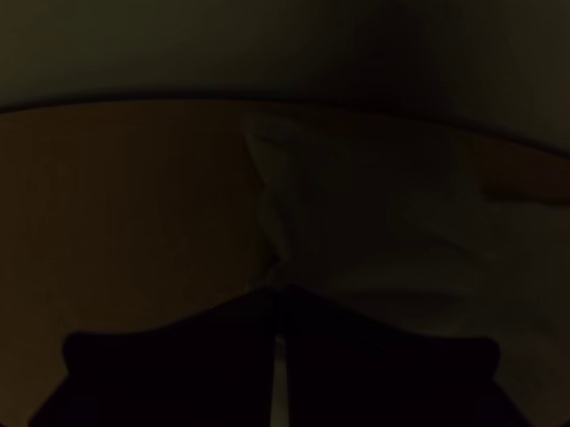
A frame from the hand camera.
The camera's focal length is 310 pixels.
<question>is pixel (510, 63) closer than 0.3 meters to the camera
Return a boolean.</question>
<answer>True</answer>
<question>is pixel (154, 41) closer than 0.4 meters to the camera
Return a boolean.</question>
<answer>True</answer>
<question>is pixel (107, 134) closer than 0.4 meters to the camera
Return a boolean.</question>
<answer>True</answer>
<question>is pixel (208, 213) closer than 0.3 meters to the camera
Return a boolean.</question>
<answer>True</answer>
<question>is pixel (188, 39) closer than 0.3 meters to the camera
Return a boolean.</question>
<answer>True</answer>
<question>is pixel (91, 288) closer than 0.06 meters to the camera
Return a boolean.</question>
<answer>False</answer>
